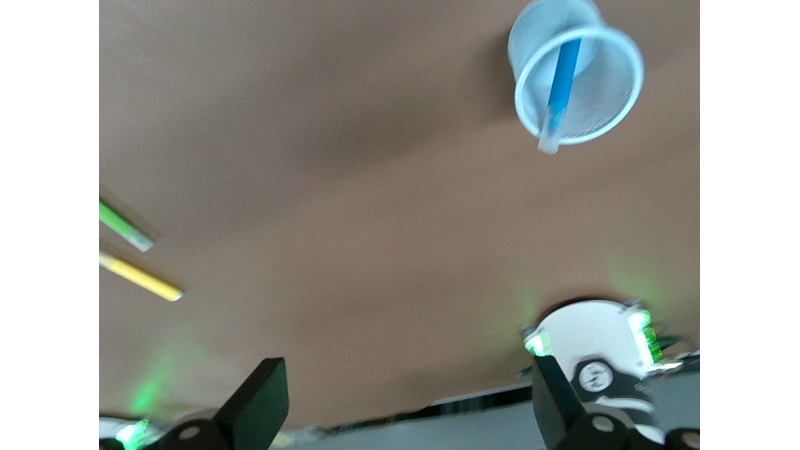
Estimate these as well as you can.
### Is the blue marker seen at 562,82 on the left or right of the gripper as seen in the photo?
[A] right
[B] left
A

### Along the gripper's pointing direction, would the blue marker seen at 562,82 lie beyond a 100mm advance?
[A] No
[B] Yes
B

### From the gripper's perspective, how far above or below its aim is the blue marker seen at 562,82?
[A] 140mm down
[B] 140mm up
B

